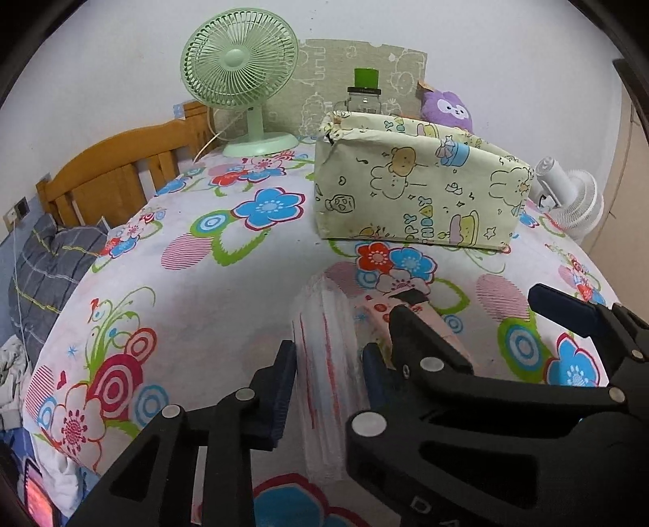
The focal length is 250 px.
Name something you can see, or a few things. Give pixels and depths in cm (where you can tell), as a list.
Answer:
- wooden headboard (118, 178)
- floral tablecloth (183, 284): 18.0 cm
- green desk fan (239, 81): 30.6 cm

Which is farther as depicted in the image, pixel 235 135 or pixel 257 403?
pixel 235 135

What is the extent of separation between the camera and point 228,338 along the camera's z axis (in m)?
0.146

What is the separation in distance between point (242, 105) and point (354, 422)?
50.0 cm

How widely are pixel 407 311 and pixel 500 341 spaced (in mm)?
103

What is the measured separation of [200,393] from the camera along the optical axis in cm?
11.8

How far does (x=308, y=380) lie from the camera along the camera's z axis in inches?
3.87

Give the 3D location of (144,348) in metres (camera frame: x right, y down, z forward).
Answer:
(-0.126, 0.045, 0.135)

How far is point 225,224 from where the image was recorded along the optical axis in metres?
0.243

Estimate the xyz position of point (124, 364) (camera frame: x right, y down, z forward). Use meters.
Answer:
(-0.140, 0.056, 0.123)

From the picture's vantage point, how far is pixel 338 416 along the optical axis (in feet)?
0.282

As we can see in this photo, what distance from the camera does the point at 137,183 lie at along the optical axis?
0.585 m

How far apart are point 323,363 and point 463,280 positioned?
5.83 inches

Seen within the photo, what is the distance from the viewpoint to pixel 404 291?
0.559ft

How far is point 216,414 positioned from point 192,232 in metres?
0.224

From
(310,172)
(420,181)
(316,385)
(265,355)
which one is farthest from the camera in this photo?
(310,172)

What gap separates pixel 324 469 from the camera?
2.94 inches

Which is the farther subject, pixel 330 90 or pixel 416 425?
pixel 330 90
